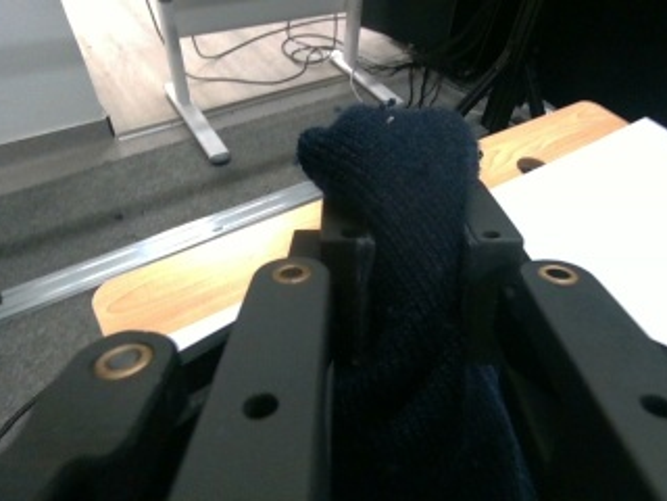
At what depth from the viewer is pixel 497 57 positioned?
1.700 metres

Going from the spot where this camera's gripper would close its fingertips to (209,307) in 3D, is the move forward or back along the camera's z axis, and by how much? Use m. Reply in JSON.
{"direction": "forward", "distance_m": 0.321}

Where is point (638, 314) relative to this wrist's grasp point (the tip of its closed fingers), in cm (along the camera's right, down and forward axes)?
(29.0, 6.8, 31.7)

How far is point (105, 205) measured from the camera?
4.560 feet

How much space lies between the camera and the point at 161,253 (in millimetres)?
1284

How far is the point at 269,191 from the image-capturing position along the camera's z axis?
1.484m

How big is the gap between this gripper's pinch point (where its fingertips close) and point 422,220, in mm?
16

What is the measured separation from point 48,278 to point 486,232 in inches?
53.16

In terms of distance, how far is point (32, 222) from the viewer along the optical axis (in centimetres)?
133.0

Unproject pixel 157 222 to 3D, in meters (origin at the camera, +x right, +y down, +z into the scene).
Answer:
(-0.509, -0.082, 1.359)

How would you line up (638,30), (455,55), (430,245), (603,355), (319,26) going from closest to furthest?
(603,355)
(430,245)
(638,30)
(455,55)
(319,26)

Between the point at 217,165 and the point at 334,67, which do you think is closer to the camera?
the point at 217,165

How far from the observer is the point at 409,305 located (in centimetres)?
9.0

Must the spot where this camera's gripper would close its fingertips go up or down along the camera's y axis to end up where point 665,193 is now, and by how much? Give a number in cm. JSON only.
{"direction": "up", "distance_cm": 7.1}

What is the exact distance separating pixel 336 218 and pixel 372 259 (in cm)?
1.2

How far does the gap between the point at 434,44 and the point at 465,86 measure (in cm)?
22.7

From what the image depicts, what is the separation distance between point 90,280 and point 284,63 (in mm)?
1314

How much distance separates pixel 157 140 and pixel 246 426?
1.718 meters

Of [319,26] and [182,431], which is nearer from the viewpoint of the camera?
[182,431]

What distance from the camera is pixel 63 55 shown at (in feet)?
4.437

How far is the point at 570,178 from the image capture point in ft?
1.844

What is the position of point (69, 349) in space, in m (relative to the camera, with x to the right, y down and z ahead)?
(-0.602, 0.227, 1.082)

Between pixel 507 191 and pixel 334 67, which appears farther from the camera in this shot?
pixel 334 67

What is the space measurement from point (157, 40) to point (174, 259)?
6.520 ft

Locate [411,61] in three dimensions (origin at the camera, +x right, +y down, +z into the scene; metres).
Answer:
(0.373, -0.895, 2.118)

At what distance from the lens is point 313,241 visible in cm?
9.9

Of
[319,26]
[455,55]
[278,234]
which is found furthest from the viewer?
[319,26]
